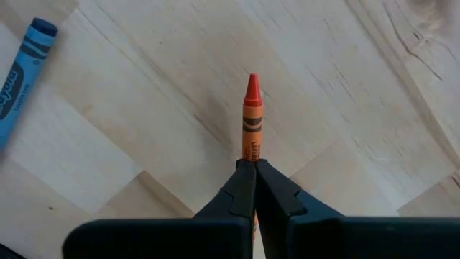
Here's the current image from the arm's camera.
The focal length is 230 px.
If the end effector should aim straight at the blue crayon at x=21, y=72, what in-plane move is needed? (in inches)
3.9 inches to the left; 1.7 inches up
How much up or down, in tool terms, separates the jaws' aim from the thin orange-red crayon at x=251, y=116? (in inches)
1.1 inches up
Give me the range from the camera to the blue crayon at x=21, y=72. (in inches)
around 3.8 inches
